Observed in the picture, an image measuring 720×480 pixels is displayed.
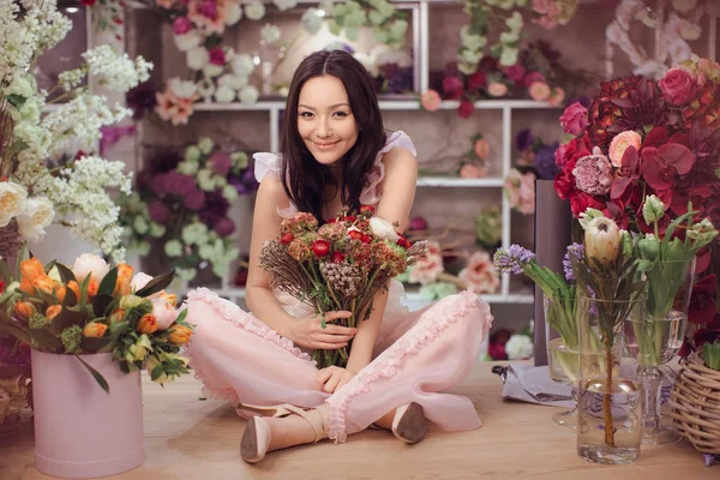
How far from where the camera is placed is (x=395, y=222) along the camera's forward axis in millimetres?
2148

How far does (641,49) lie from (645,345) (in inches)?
89.4

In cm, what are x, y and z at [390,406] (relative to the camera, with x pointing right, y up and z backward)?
(7, -38, -205)

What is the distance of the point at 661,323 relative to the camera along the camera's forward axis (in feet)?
6.25

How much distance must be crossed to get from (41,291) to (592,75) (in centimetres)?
288

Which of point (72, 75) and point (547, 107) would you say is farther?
point (547, 107)

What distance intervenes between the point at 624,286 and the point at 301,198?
0.89 metres

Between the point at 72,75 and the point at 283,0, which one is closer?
the point at 72,75

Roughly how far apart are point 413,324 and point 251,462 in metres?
0.60

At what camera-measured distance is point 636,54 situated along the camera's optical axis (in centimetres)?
383

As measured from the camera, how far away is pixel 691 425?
1848 mm

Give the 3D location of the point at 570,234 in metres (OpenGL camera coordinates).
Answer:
(0.57, 0.01, -2.45)

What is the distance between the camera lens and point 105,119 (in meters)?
2.52

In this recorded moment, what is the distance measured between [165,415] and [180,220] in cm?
182

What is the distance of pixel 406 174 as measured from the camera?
7.61 ft

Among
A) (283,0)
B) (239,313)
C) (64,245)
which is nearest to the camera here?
(239,313)

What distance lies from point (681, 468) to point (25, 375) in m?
1.44

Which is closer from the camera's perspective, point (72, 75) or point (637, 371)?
point (637, 371)

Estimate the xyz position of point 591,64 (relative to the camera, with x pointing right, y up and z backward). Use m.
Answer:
(1.02, 0.78, -3.98)

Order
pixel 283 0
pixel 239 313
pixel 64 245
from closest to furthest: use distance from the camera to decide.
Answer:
pixel 239 313 < pixel 64 245 < pixel 283 0

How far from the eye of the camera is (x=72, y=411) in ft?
5.87

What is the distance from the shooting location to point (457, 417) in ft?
6.89

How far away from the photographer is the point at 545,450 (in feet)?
6.45
